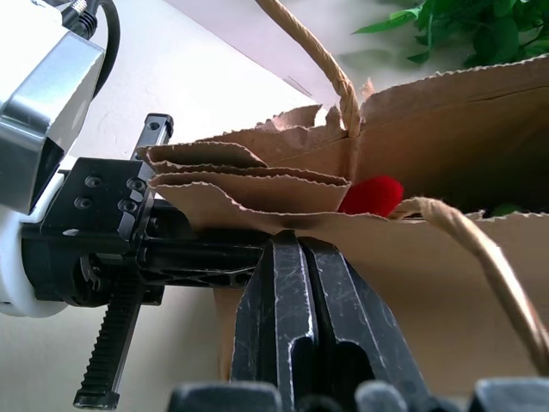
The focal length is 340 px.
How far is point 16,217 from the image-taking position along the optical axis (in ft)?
0.355

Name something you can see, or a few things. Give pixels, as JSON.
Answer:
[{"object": "red chili toy", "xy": [372, 196]}]

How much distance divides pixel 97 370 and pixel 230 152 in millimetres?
83

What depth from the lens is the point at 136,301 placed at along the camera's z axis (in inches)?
4.78

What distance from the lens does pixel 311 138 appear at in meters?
0.109

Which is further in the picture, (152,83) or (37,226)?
(152,83)

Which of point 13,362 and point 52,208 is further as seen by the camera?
point 13,362

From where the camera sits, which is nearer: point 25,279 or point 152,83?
point 25,279

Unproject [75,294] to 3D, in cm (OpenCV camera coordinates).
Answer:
(-7.3, 3.2, 12.2)

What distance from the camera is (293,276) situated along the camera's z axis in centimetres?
6.8

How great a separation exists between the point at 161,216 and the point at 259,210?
0.141ft

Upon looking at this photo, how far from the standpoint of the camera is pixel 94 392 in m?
0.107

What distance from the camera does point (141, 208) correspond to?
0.375ft

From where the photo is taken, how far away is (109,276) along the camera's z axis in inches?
4.80

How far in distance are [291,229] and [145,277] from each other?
0.061m

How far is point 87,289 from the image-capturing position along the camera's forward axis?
0.122m

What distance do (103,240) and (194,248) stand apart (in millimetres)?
31

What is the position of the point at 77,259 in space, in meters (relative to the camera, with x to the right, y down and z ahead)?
(-0.069, 0.019, 0.117)
